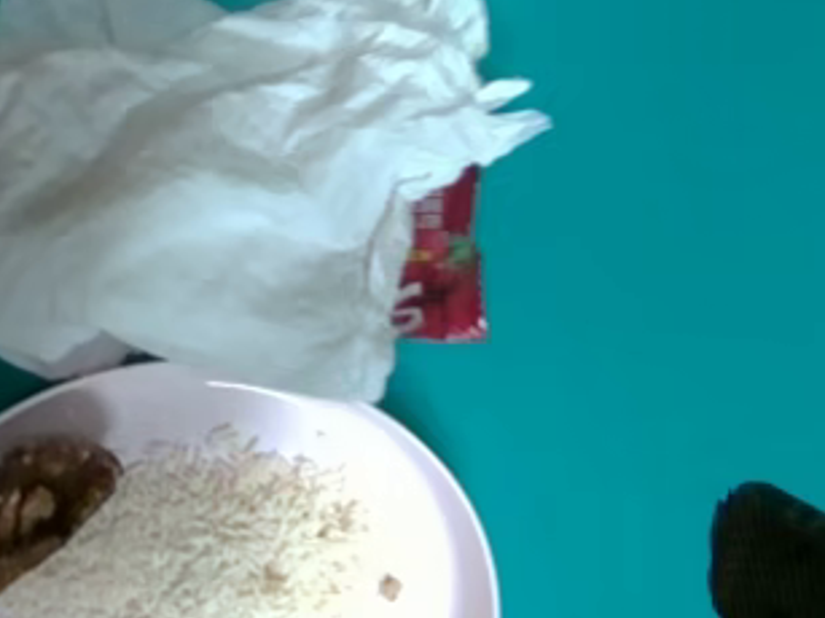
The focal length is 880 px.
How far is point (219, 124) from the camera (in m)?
0.199
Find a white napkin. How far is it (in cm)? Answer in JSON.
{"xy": [116, 173], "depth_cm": 19.0}
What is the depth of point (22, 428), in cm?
23.4
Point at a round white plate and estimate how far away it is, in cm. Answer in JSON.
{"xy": [141, 407], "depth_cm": 25.1}
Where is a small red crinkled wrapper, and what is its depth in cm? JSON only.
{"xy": [439, 313], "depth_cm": 22.5}
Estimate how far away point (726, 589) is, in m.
0.093
